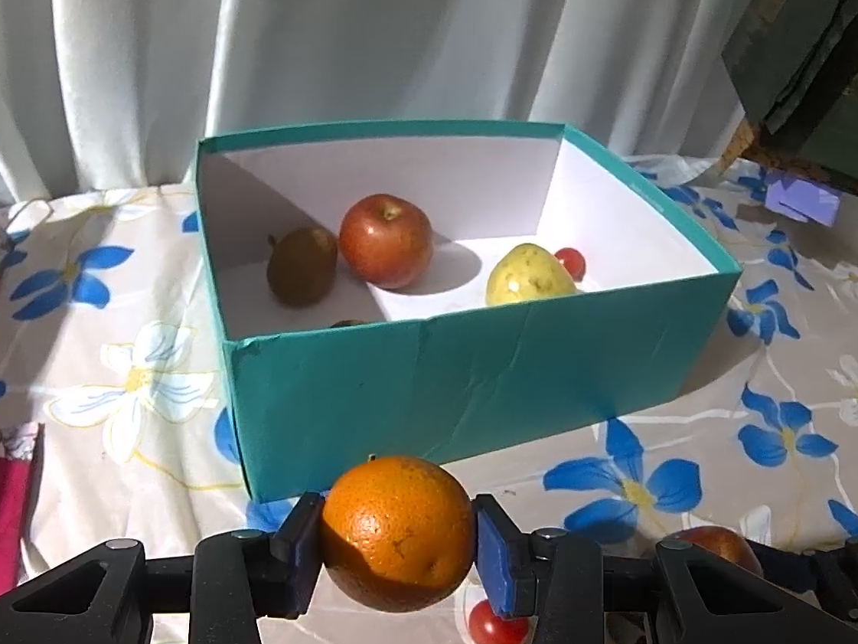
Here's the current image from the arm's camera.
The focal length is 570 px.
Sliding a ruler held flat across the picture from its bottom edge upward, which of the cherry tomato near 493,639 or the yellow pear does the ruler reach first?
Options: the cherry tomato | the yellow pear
the cherry tomato

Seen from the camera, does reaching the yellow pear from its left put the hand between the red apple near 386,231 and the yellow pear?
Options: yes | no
yes

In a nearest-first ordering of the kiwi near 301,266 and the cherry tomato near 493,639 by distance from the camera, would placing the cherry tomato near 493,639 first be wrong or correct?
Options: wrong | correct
correct

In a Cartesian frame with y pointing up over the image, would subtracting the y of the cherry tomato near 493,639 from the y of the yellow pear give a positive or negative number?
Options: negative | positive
positive

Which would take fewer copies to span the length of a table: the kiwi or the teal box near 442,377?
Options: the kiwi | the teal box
the teal box

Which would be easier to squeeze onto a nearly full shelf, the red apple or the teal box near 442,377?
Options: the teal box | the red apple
the red apple

